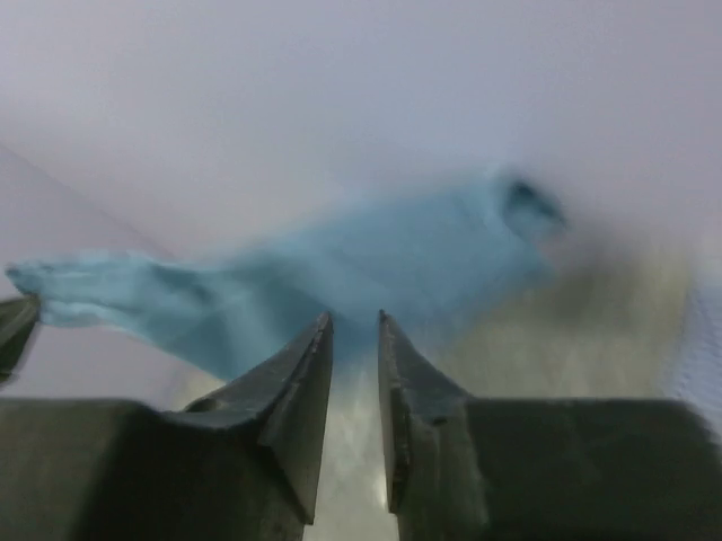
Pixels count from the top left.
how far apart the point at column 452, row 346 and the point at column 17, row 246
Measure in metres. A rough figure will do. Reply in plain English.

About 0.74 meters apart.

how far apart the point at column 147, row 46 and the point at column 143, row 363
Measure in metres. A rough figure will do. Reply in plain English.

About 0.64 meters apart.

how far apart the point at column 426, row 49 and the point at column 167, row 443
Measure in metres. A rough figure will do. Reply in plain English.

About 0.40 meters apart.

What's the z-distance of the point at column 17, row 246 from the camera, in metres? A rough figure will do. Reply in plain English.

The camera is 0.74 meters from the point at column 17, row 246.

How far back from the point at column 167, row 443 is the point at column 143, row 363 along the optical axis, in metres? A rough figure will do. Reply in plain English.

That's about 0.84 meters.

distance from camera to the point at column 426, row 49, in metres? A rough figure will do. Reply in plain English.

I'd estimate 0.38 meters.

